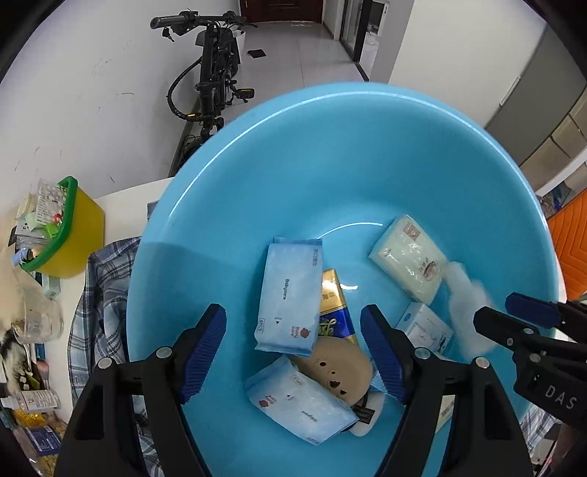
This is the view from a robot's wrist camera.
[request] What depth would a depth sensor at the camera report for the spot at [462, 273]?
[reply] 16.7 cm
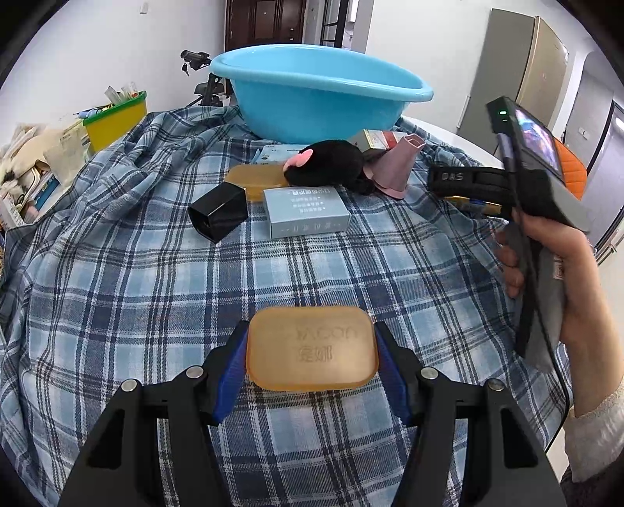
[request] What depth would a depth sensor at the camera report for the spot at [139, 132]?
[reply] 27.6 cm
